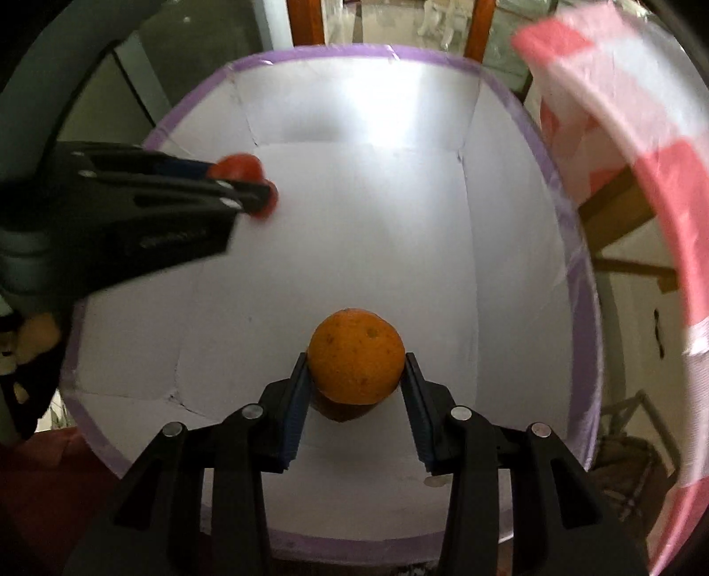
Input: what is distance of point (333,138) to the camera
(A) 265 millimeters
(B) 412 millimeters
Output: (A)
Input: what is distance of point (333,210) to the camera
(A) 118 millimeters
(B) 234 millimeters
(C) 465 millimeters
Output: (B)
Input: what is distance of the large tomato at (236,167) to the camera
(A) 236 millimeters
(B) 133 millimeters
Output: (B)
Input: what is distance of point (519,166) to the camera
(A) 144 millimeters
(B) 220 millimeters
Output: (A)
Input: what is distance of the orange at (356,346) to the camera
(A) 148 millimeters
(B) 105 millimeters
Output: (B)
